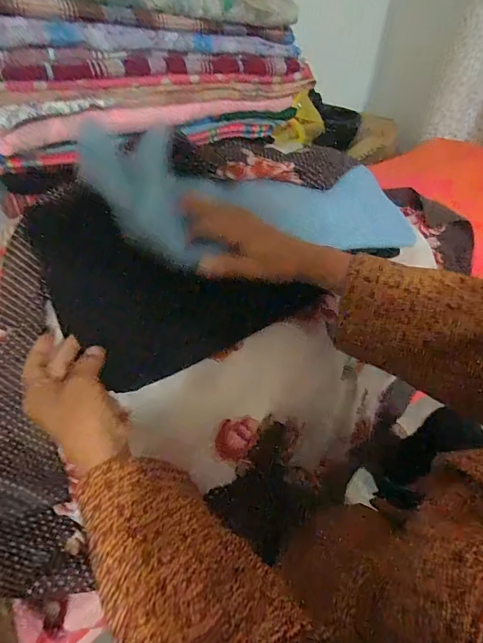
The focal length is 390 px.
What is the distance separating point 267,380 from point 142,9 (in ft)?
1.689

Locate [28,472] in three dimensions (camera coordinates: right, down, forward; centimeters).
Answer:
(-20.8, 14.8, 41.0)

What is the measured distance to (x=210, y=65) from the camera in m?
0.582

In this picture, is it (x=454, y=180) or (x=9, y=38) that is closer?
(x=9, y=38)

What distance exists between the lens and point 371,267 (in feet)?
1.181

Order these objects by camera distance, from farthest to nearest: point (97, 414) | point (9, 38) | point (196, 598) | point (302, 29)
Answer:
point (302, 29) > point (9, 38) > point (97, 414) > point (196, 598)

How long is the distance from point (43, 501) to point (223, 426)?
185mm

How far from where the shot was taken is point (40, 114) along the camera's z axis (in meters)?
0.502

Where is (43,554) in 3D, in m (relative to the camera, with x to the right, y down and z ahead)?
(-0.174, 0.208, 0.375)

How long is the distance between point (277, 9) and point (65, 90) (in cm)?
36.1

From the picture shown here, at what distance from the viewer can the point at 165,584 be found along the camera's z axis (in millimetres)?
268

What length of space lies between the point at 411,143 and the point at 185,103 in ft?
2.792

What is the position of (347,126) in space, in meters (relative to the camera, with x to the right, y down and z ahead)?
(0.322, -0.586, 1.095)

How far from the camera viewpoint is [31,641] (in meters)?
0.369

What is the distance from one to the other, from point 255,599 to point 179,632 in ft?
0.180

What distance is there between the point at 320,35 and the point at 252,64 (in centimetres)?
54.1

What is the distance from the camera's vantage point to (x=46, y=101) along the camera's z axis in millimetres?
501

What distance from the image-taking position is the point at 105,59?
513 millimetres

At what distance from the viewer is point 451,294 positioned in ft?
1.114

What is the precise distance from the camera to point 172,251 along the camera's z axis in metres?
0.371

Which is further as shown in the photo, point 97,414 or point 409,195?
point 409,195

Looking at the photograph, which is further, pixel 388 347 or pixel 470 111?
pixel 470 111

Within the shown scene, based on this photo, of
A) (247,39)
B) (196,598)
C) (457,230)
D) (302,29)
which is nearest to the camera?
(196,598)
